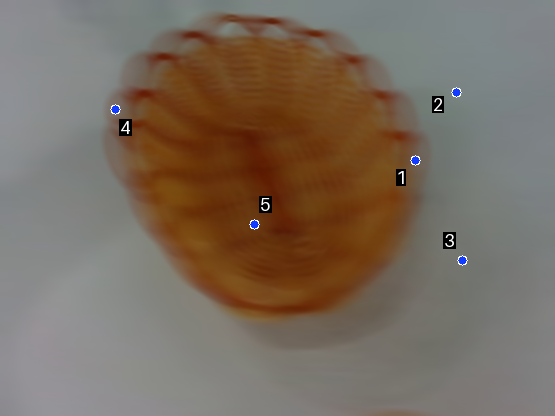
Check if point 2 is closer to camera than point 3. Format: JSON {"answer": false}
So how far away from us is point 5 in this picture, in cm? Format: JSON {"answer_cm": 28.2}
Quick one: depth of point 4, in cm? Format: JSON {"answer_cm": 35.5}
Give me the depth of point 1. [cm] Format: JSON {"answer_cm": 30.8}
